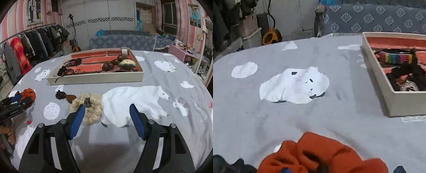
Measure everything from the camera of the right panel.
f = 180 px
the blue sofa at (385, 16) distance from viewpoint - 1336 mm.
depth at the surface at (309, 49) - 392 mm.
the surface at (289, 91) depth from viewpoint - 256 mm.
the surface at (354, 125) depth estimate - 188 mm.
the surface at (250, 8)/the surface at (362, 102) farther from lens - The surface at (250, 8).
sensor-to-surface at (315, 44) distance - 416 mm.
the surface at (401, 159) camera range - 142 mm.
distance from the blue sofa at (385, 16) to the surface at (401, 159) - 1433 mm.
